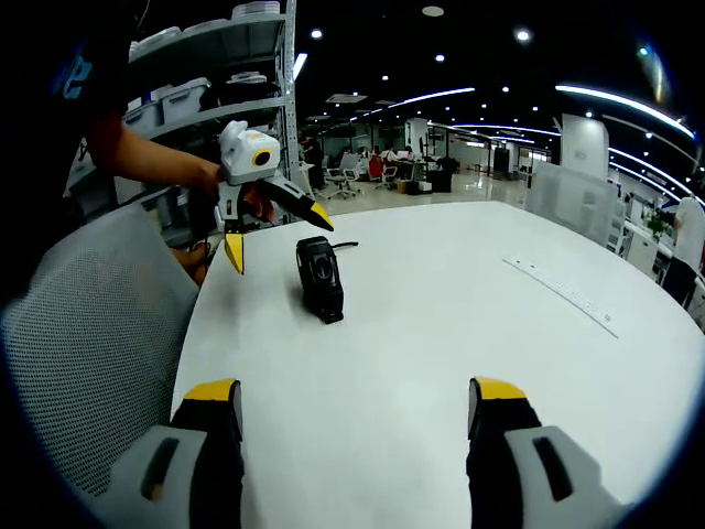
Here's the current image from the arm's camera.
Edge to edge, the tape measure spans 48 mm.
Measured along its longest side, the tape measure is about 109 mm.
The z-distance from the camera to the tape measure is 272 mm.
